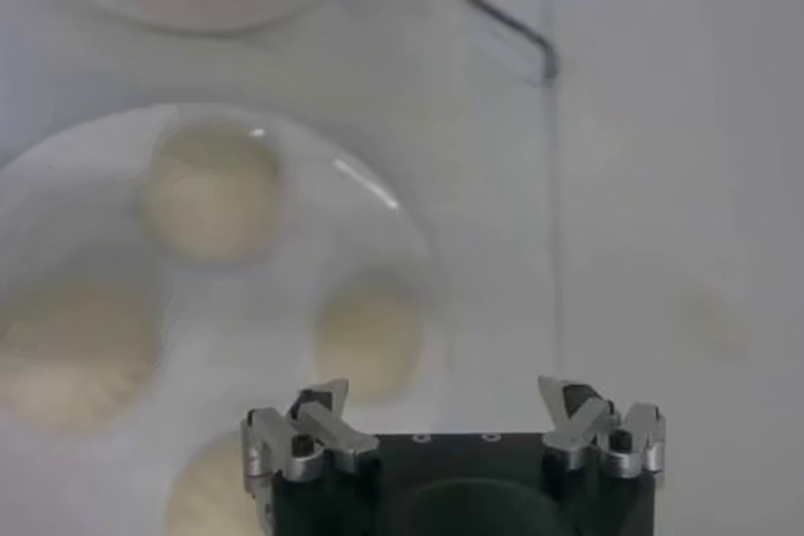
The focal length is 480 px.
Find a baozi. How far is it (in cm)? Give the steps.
Position in the image: (214, 191)
Opposite edges: (212, 122), (212, 259)
Span in the image = 259 − 122 = 137 px
Actual span ≈ 9.8 cm
Depth = focal length × actual span / span in the image = 480 × 9.8 / 137 = 34.3 cm
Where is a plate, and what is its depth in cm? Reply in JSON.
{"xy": [375, 220], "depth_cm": 41.6}
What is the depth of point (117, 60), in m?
0.319
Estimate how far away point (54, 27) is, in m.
0.299
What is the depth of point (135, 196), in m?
0.307
